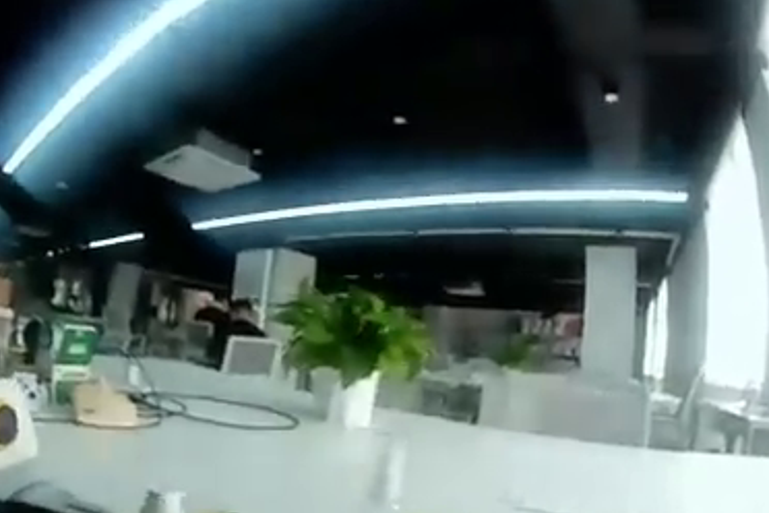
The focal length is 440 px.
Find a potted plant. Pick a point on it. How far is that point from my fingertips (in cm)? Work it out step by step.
Where the fingertips would meet: at (372, 491), depth ≈ 12.8 cm
Potted plant: at (352, 334), depth ≈ 92.4 cm
Ahead = object depth - fingertip depth = 92.4 - 12.8 = 79.6 cm
Right of the fingertips ≈ 2.4 cm
Down from the fingertips ≈ -1.0 cm
Total distance = √(ahead² + right² + down²) = √(79.6² + 2.4² + (-1.0)²) = 79.6 cm
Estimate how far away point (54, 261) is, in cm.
498.6
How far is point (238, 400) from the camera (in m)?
1.117
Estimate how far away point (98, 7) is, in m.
1.914
